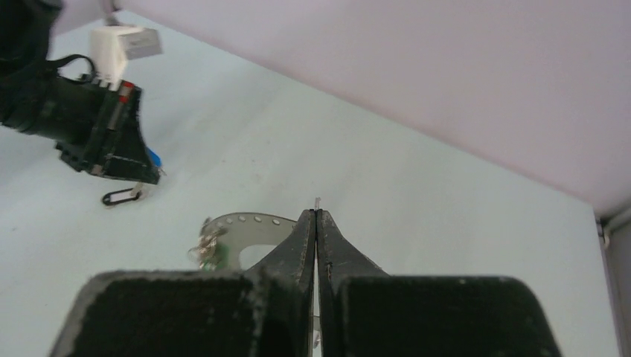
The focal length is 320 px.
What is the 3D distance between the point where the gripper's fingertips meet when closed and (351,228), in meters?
0.338

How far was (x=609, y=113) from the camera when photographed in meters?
0.494

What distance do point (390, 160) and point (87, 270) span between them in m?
0.481

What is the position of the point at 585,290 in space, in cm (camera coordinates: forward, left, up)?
(47.5, -40.2, -16.6)

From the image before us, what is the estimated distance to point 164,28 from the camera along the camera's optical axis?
748 mm

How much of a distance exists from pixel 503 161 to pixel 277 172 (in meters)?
0.441

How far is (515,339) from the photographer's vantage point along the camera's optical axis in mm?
30

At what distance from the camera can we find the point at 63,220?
0.414 metres

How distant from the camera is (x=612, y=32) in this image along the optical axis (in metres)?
0.431

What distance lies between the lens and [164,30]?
0.741 metres

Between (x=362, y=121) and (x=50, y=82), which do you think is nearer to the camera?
(x=50, y=82)

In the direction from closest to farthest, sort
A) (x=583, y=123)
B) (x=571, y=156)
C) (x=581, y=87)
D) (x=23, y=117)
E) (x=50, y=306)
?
(x=23, y=117) → (x=50, y=306) → (x=581, y=87) → (x=583, y=123) → (x=571, y=156)

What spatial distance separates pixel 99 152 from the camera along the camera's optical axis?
0.312m

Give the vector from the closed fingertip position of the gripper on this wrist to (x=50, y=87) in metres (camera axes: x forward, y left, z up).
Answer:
(0.122, 0.229, 0.096)

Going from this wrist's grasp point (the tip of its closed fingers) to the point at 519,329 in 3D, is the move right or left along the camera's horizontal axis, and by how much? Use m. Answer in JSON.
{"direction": "right", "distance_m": 0.020}

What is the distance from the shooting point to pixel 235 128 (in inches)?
22.57

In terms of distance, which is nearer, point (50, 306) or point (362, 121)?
point (50, 306)

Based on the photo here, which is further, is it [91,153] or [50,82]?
[91,153]

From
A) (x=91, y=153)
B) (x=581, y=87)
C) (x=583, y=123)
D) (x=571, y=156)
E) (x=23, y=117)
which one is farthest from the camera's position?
(x=571, y=156)

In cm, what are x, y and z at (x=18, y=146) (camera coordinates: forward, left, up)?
(47.4, 44.7, 4.9)

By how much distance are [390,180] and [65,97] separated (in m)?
0.450

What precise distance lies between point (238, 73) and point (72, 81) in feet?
1.359

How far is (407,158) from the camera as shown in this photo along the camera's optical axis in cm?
59.6

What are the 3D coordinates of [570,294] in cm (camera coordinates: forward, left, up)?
(46.6, -37.1, -17.0)

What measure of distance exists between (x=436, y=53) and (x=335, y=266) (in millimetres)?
557

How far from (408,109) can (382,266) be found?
335 mm

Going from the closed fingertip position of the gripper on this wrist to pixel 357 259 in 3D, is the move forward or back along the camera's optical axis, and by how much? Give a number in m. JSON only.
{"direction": "back", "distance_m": 0.062}
